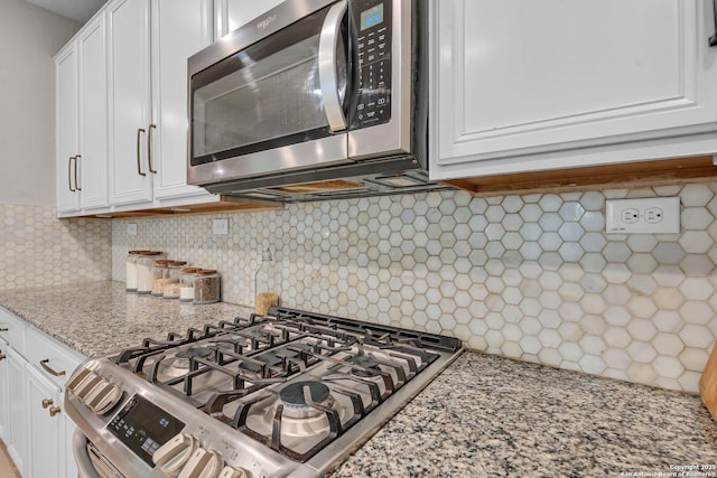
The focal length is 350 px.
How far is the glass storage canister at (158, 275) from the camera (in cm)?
188.5
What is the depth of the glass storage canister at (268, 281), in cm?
147.5
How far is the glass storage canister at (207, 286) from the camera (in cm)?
164.9
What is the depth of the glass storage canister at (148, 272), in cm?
193.8
